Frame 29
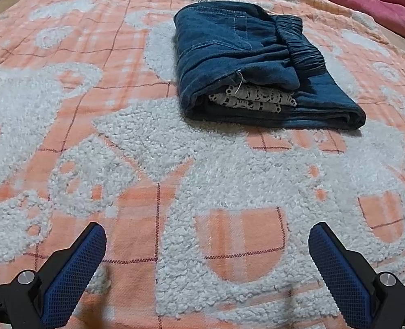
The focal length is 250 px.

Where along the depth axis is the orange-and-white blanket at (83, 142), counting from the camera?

~0.167 m

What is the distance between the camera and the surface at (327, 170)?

~0.184 m

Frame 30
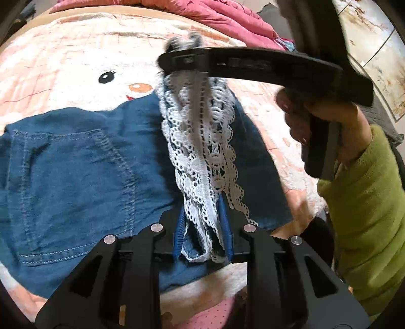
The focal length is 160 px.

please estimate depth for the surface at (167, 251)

~0.064 m

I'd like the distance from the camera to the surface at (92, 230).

~0.089 m

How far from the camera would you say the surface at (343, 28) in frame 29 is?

~0.460 m

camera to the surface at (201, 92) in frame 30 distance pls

~0.117 m

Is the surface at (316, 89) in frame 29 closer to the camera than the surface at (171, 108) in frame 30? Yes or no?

No

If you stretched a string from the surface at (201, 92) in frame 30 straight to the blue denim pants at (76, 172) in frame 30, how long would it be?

~0.125 m

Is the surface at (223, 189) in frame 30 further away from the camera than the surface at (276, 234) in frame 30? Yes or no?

No

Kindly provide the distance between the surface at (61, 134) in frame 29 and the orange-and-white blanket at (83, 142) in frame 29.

~0.022 m

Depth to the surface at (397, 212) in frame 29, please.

~0.164 m

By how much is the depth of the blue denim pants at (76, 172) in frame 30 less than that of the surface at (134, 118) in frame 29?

0.087 m

